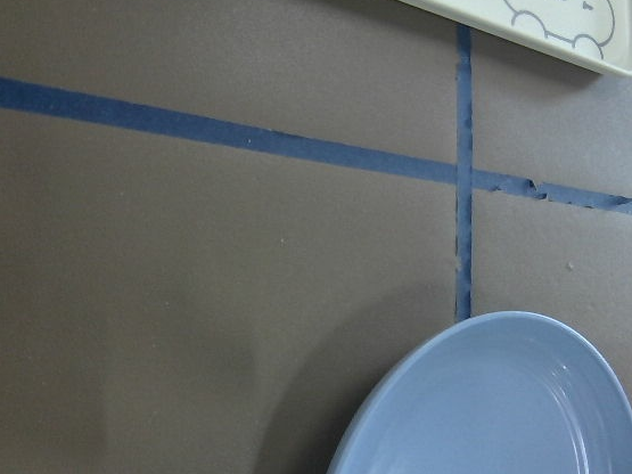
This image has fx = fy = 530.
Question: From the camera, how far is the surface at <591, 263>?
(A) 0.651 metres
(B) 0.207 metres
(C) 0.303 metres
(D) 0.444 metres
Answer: C

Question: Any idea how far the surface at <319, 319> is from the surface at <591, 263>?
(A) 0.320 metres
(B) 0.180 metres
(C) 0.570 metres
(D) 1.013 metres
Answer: B

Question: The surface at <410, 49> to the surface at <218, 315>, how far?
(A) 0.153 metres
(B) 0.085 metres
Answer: A

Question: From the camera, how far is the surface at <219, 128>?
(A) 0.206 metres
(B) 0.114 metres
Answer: A

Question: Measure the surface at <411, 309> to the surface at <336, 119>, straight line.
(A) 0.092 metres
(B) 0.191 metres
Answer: A

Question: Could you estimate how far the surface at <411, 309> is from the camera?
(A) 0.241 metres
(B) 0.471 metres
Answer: A

